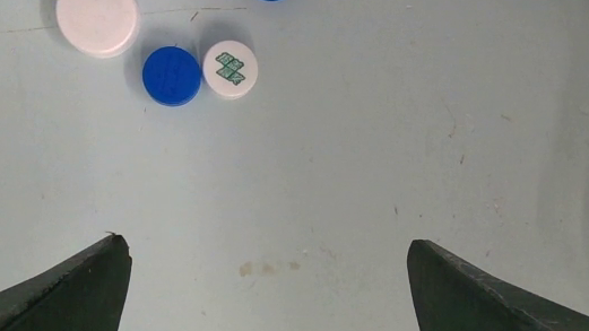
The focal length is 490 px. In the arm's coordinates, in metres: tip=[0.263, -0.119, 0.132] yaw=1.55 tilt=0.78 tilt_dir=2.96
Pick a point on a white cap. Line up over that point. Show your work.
White cap: pixel (97, 10)
Going straight down, the gripper lands at: (231, 198)
Offset right in the picture ≈ -0.066 m
Offset up in the picture ≈ 0.098 m
Picture right, in the arm's axes = (cos(yaw), sin(yaw)) = (cos(1.55), sin(1.55)) = (0.021, 1.000)
Picture up, in the arm's axes = (-sin(yaw), cos(yaw)) = (-1.000, 0.021)
Move = offset right · picture right + offset up · picture up = -0.066 · (0.021, 1.000) + 0.098 · (-1.000, 0.021) = (-0.099, -0.064) m
New position = tip + move = (0.263, -0.119) + (-0.099, -0.064) = (0.164, -0.183) m
Distance to move = √((-0.099)² + (-0.064)²) = 0.118 m
Lined up before moving (within 0.02 m)? 0.118 ≥ 0.02, so no
